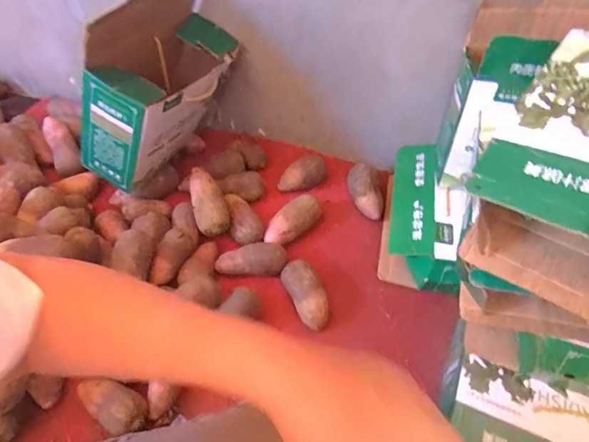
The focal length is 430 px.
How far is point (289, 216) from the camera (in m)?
0.965
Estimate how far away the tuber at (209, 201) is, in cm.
98.3
